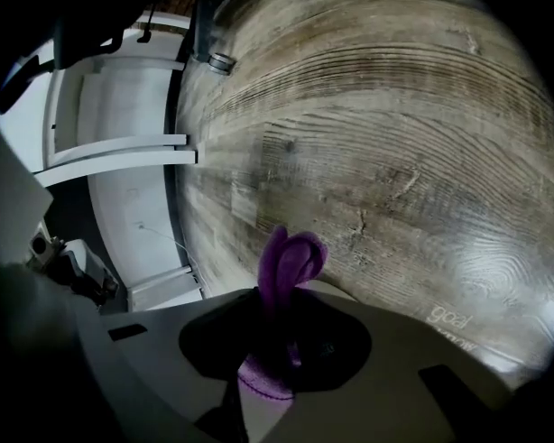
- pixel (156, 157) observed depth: 14.5 inches
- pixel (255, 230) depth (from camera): 10.9 inches
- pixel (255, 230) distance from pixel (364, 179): 8.3 inches
